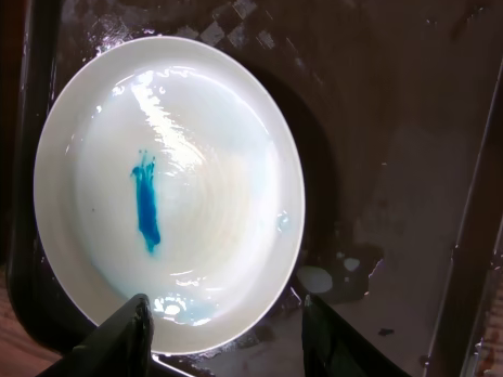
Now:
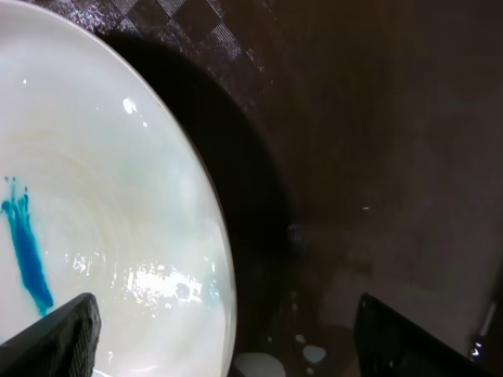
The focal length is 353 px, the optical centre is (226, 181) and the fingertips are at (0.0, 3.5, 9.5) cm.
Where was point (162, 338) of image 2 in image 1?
[241, 260]
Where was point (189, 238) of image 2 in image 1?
[268, 186]
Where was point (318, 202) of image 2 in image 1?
[353, 161]
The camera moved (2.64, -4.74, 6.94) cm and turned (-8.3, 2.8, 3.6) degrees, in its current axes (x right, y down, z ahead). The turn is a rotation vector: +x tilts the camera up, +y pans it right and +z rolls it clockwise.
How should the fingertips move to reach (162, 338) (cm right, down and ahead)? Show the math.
Match in image 1: (241, 260)
Lens distortion: small
With the camera's turn undone = (241, 260) rotated by (8.3, -2.8, -3.6) degrees = (227, 207)
Disparity in y = 207 - 338 = -131 px
Pixels from centre = 207 - 181 = 26 px
Depth = (focal length * move down - pixels from centre * move ahead) / disparity = (353 * (-4.74) - 26 * 6.94) / (-131) = (-1673.22 - 180.44) / (-131) = -1853.66 / (-131) = 14.2 cm
Right of the camera = (x - centre x) * depth / focal length = (162 - 226) * 14.2 / 353 = -2.6 cm
Down from the camera = (y - centre y) * depth / focal length = (338 - 181) * 14.2 / 353 = 6.3 cm
Offset = (right, down, depth) - fingertips = (-2.6, 6.3, 14.2) - (0.0, 3.5, 9.5) = (-2.6, 2.8, 4.7) cm
Is that point where the fingertips would close? no
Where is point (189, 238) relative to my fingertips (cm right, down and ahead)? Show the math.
Match in image 1: (268, 186)
Lens distortion: small
With the camera's turn undone = (268, 186) rotated by (8.3, -2.8, -3.6) degrees = (249, 133)
Disparity in y = 133 - 238 = -105 px
Pixels from centre = 133 - 181 = -48 px
Depth = (focal length * move down - pixels from centre * move ahead) / disparity = (353 * (-4.74) - (-48) * 6.94) / (-105) = (-1673.22 - (-333.12)) / (-105) = -1340.1 / (-105) = 12.8 cm
Right of the camera = (x - centre x) * depth / focal length = (189 - 226) * 12.8 / 353 = -1.3 cm
Down from the camera = (y - centre y) * depth / focal length = (238 - 181) * 12.8 / 353 = 2.1 cm
Offset = (right, down, depth) - fingertips = (-1.3, 2.1, 12.8) - (0.0, 3.5, 9.5) = (-1.3, -1.4, 3.3) cm
Is that point where the fingertips would close? no
